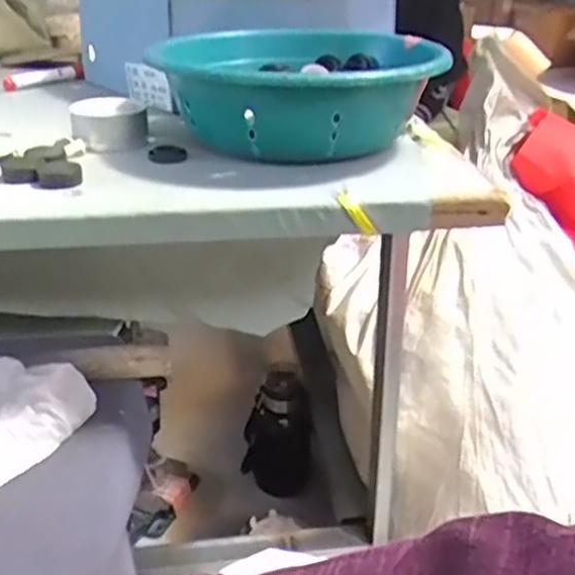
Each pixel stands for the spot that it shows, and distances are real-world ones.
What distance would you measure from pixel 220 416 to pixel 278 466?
173mm

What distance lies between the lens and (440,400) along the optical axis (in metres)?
0.840

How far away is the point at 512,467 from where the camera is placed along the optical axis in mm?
826

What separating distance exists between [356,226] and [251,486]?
798 mm

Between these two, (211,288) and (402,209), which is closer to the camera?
(402,209)

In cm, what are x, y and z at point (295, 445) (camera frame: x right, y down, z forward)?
(1.4, 26.3, 121.6)

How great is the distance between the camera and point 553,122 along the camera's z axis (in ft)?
3.487

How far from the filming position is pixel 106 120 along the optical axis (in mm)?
629

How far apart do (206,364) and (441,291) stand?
67.2cm

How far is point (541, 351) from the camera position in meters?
0.836

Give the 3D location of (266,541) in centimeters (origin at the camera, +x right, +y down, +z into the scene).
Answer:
(-2.7, 31.8, 91.6)

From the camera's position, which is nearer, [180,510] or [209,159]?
[209,159]

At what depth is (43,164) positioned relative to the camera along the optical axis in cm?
57.4

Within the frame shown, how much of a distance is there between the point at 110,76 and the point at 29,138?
0.684 ft

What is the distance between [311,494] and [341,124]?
793 mm

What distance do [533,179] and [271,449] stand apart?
0.603 meters

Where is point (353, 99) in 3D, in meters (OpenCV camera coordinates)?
(0.051, -0.145, 0.556)

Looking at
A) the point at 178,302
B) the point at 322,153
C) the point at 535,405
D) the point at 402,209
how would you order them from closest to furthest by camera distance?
the point at 402,209, the point at 322,153, the point at 178,302, the point at 535,405

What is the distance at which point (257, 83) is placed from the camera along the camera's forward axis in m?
0.544

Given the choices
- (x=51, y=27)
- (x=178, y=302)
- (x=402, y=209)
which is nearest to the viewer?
(x=402, y=209)

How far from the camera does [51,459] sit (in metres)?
0.550

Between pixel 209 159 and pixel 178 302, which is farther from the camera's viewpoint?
pixel 178 302

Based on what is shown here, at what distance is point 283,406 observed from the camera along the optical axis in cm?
115.8
